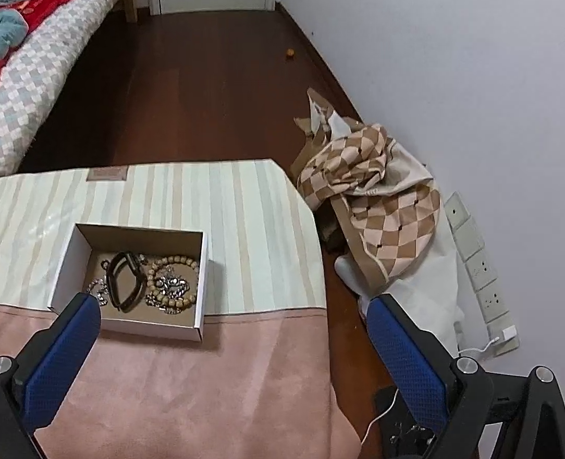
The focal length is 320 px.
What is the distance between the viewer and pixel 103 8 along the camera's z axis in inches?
38.06

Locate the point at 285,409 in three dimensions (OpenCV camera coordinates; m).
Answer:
(0.010, 0.214, 0.339)

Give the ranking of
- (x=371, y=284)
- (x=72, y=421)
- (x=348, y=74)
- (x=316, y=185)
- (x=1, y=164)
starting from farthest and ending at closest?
(x=348, y=74)
(x=316, y=185)
(x=371, y=284)
(x=1, y=164)
(x=72, y=421)

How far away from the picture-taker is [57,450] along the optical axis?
0.246 m

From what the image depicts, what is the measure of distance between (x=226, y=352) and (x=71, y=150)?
1.105m

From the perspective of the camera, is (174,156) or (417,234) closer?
(417,234)

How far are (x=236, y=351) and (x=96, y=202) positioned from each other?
0.309m

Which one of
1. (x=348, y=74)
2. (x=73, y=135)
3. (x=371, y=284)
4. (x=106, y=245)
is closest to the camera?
(x=106, y=245)

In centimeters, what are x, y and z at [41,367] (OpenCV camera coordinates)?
(-6.0, 3.8, 6.0)

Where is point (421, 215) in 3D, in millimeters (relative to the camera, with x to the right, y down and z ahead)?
(354, -30, 763)

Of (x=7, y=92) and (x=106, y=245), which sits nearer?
(x=106, y=245)

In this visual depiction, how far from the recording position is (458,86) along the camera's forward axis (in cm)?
68.6

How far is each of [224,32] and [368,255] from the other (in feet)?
5.535

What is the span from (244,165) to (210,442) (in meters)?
0.415

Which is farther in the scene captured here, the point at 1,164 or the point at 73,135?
the point at 73,135

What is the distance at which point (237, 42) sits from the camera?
5.338 ft

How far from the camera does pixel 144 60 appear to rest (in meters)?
1.427

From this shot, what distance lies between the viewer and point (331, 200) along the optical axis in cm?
79.0

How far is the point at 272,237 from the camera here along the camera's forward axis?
458 mm

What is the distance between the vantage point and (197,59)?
147.6cm

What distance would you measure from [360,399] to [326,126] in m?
0.794

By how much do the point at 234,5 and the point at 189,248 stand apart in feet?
7.363

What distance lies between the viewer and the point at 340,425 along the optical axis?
370 millimetres
